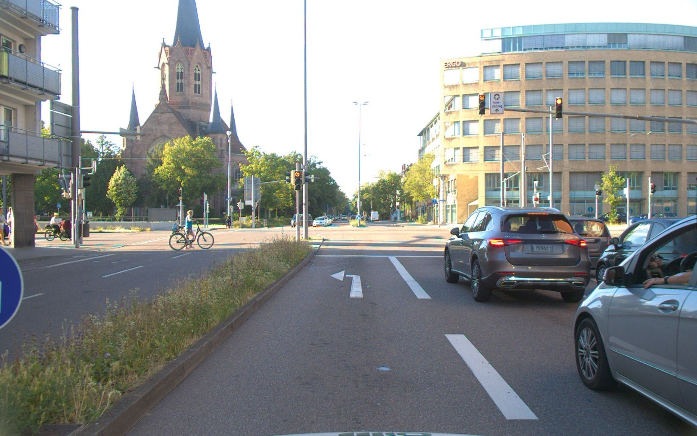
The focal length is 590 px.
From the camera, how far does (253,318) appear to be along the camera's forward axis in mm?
8340

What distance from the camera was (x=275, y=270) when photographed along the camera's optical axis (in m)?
13.0

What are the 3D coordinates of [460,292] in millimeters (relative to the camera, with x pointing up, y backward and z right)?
(-1453, -11430, 2073)

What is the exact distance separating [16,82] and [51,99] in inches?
91.6

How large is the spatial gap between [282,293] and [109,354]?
5.90m

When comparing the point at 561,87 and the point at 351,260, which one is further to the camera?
the point at 561,87

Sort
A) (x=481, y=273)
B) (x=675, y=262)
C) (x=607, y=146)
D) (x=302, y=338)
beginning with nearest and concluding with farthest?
(x=675, y=262)
(x=302, y=338)
(x=481, y=273)
(x=607, y=146)

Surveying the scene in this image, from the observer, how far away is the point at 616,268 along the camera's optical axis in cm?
460

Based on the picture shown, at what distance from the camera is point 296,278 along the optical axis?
13484 mm

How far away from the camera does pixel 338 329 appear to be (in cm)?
782

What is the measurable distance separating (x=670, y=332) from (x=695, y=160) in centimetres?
2508

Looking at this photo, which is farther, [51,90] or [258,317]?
[51,90]

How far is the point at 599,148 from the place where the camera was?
257 feet

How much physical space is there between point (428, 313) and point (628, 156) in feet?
258

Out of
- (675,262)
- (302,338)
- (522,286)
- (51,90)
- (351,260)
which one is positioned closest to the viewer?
(675,262)

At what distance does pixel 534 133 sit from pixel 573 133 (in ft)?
16.5

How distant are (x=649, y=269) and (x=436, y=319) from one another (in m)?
4.18

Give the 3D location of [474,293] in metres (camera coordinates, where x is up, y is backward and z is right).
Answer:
(-1.46, -11.29, 2.31)

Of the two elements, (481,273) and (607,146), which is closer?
(481,273)

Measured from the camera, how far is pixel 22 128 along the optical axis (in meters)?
25.7

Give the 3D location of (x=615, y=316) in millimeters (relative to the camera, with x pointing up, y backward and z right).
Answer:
(-805, -4869, 2169)

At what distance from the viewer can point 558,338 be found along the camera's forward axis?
23.9ft

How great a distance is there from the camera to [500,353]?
21.3ft
